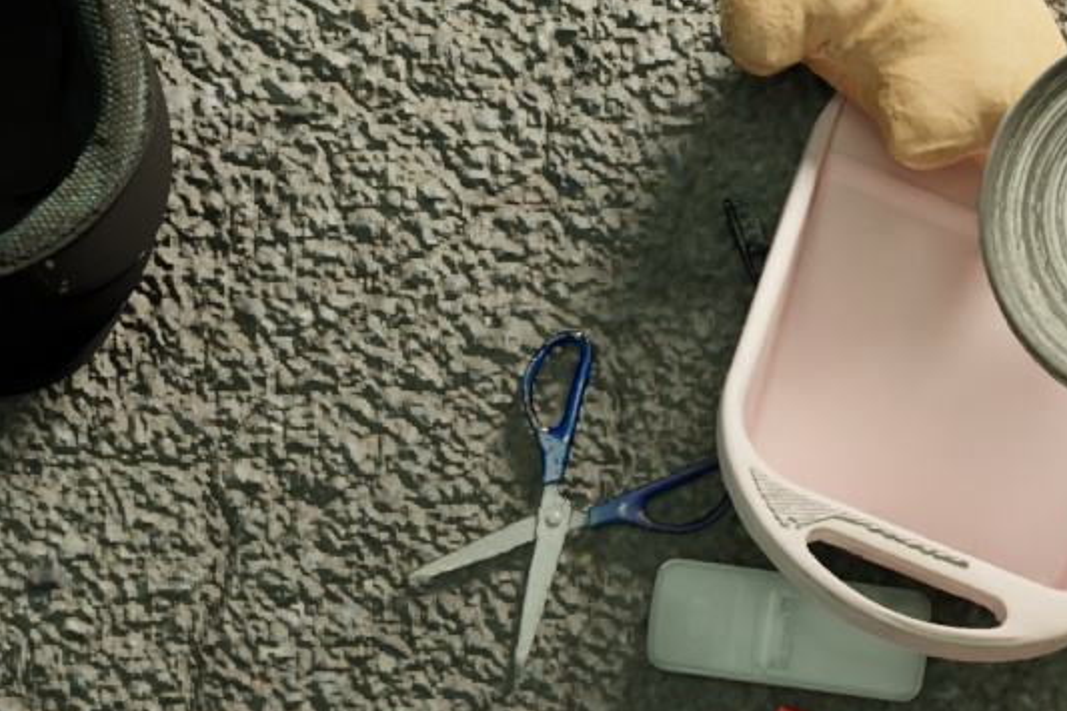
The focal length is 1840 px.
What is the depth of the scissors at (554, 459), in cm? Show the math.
Edge pixels: (715, 460), (514, 667)
Real span across the line of sight ≈ 14.1 cm
Span in the image = √((715 − 514)² + (667 − 460)²) = 289 px
Depth = focal length × real span ÷ span in the image = 1840 × 14.1 ÷ 289 = 89.8 cm
